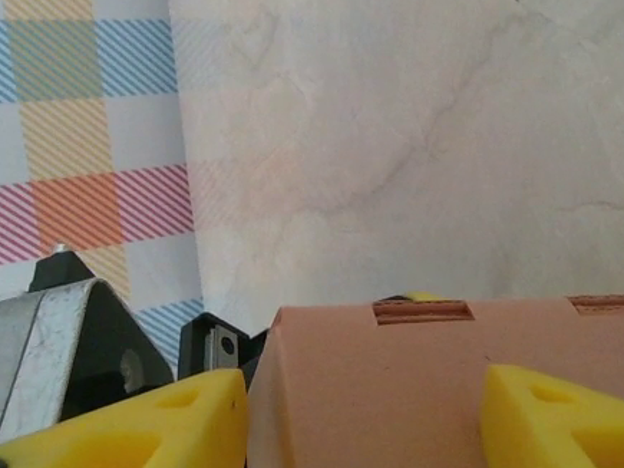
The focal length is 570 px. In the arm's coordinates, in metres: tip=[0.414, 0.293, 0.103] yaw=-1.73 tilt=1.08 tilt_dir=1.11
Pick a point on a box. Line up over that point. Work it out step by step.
Box: at (366, 394)
Going straight down, the gripper lands at: (363, 397)
Offset right in the image ≈ 0.003 m
Offset up in the image ≈ 0.002 m
Image right, in the arm's axes = (cos(yaw), sin(yaw)) = (cos(-1.73), sin(-1.73)) = (-0.159, -0.987)
Image up, in the arm's axes = (-sin(yaw), cos(yaw)) = (0.987, -0.159)
Move = offset right × image right + offset up × image up = 0.003 × (-0.159, -0.987) + 0.002 × (0.987, -0.159) = (0.001, -0.003) m
New position = tip + move = (0.414, 0.293) + (0.001, -0.003) = (0.415, 0.290) m
Length of the move = √(0.001² + (-0.003)²) = 0.003 m
Lined up to begin with (within 0.02 m)? 0.003 < 0.02, so yes
